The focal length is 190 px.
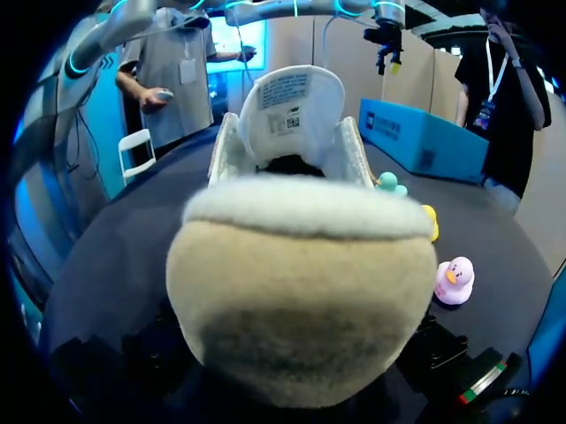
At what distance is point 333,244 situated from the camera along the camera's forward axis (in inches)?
1.61

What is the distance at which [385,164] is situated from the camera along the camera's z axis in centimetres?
36.8

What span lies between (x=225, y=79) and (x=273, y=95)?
213.1 cm

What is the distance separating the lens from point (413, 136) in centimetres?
31.1

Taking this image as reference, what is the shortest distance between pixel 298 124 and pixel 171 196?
0.248 m

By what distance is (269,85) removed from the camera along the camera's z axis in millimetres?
78

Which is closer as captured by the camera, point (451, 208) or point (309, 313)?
point (309, 313)

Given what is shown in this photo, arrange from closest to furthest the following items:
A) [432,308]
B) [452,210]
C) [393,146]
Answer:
1. [432,308]
2. [452,210]
3. [393,146]

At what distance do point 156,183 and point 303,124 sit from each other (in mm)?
337

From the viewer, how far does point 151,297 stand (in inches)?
4.62

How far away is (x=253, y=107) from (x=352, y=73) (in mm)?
1846

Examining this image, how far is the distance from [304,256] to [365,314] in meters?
0.021

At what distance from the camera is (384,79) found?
4.121 ft

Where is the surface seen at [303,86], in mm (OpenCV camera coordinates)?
(5, -72, 84)

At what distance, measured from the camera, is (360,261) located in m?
0.039

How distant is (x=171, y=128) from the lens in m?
0.567

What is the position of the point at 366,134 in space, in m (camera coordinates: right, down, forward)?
(0.236, -0.275, 0.544)

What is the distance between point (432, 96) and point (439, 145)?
2.045 m

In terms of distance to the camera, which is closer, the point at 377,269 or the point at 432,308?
the point at 377,269

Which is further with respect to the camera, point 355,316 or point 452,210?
point 452,210

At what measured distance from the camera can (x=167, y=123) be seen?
0.545 metres

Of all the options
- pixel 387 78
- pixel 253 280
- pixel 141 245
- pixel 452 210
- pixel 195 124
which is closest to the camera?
pixel 253 280

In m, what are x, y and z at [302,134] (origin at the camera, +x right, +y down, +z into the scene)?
(0.004, -0.054, 0.113)
